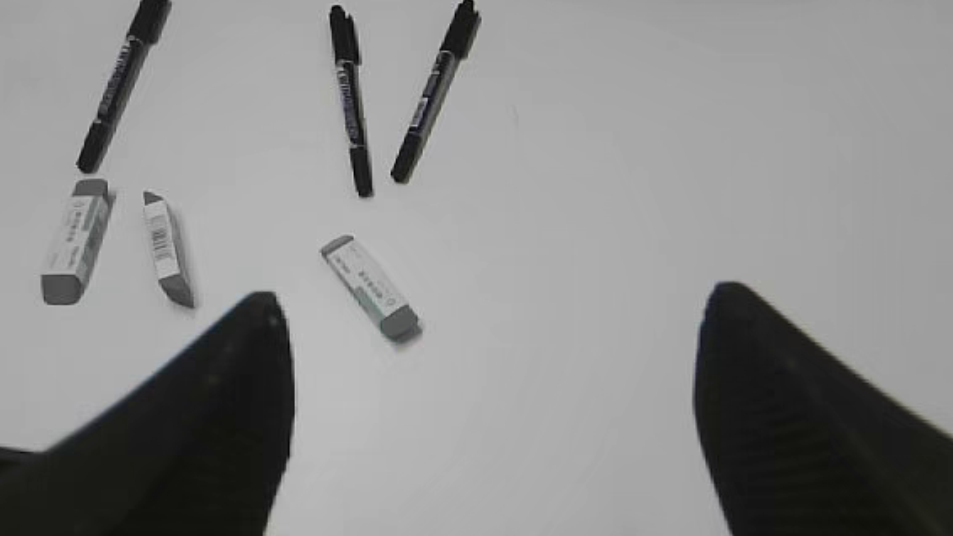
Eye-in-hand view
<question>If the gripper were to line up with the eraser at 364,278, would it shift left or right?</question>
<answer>left</answer>
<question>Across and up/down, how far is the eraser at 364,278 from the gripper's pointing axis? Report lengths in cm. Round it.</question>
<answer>left: 6, down: 12</answer>
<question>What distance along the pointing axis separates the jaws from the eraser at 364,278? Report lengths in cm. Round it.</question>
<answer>22</answer>
